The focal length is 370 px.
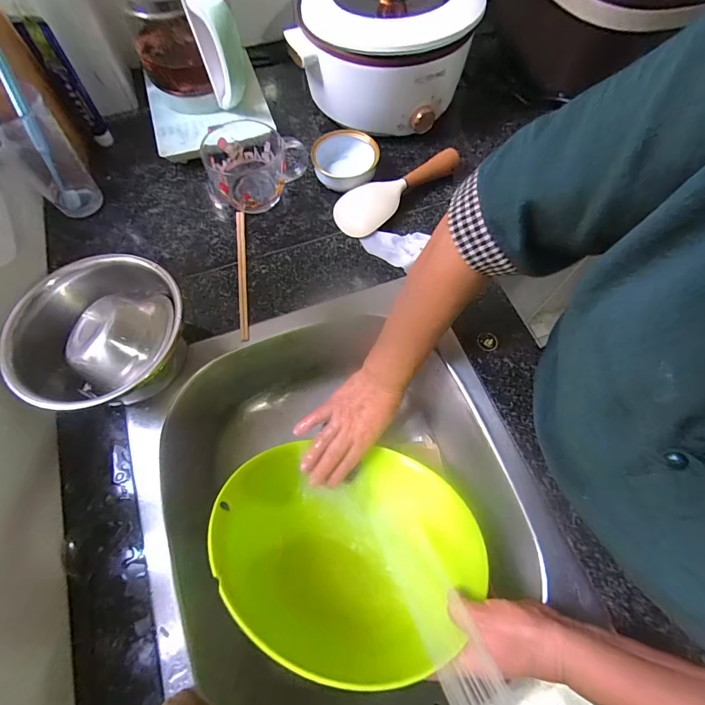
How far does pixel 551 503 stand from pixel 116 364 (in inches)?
19.06

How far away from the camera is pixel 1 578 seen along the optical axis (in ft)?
1.01

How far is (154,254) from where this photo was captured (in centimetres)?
52.0

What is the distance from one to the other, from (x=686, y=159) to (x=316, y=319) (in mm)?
370

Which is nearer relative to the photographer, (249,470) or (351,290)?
(249,470)

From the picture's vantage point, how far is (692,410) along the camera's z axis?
0.20 metres

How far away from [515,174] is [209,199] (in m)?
0.46

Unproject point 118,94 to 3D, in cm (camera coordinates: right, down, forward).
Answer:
(-39.4, -43.3, 62.4)

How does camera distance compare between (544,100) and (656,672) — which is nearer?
(656,672)

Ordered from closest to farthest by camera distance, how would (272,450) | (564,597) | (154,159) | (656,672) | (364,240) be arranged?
(656,672) → (564,597) → (272,450) → (364,240) → (154,159)

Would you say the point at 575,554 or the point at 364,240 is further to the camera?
the point at 364,240

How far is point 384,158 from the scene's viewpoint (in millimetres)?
586

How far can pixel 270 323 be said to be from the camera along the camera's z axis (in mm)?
476

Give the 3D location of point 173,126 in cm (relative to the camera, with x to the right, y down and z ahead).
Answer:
(-28.1, -35.6, 58.4)

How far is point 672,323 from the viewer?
20.5 cm

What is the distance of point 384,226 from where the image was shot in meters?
0.53

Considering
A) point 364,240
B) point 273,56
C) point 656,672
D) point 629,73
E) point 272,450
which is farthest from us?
point 273,56

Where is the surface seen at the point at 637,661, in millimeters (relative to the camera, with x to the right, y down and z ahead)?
(213, 230, 277)

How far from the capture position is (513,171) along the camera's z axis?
0.862 feet

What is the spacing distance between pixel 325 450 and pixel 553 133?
15.22 inches

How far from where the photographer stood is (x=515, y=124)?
24.48 inches

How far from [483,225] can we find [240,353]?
31.8 cm

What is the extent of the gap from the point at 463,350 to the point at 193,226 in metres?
0.42
